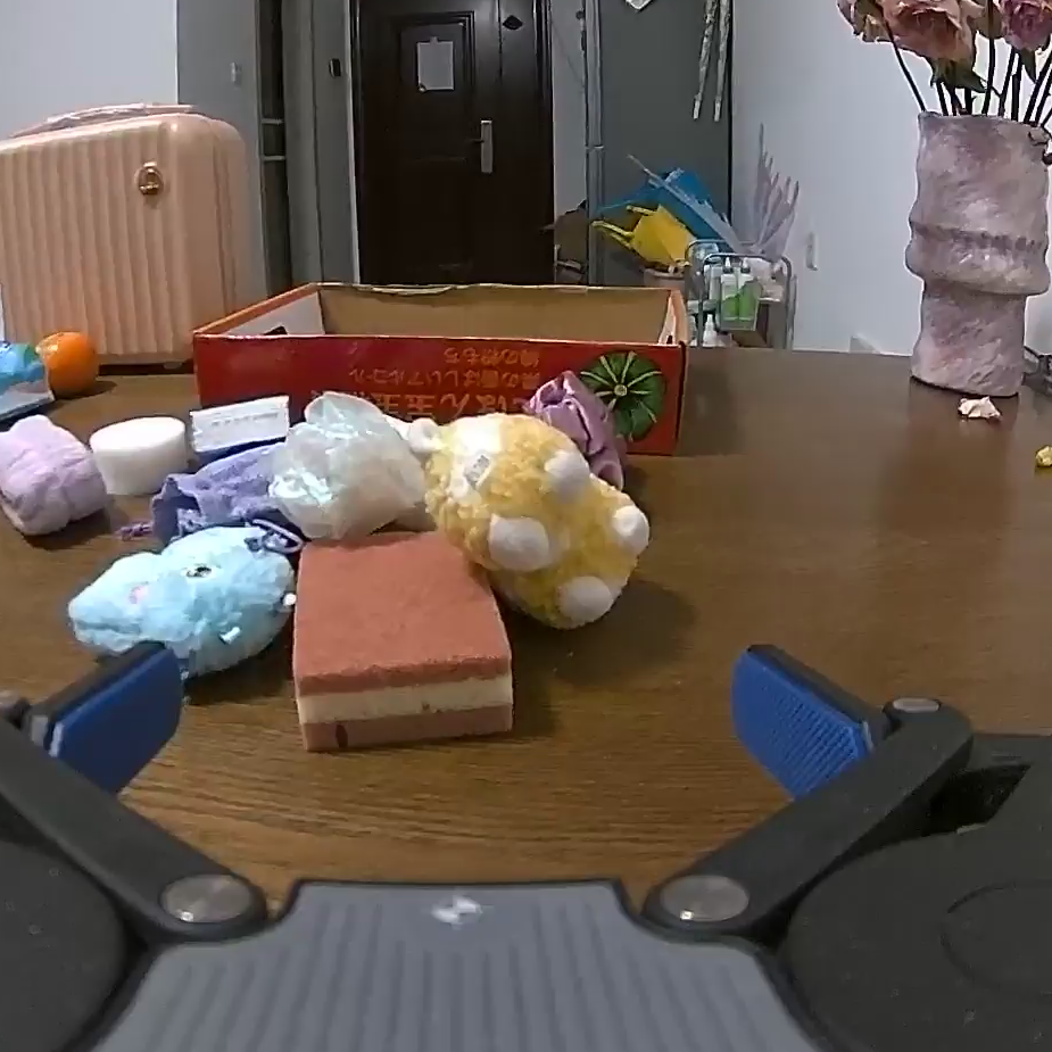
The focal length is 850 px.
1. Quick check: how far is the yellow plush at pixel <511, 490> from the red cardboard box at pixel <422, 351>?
25.8 cm
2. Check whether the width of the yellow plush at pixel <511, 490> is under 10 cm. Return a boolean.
True
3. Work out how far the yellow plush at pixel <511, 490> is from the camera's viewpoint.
27.6 cm
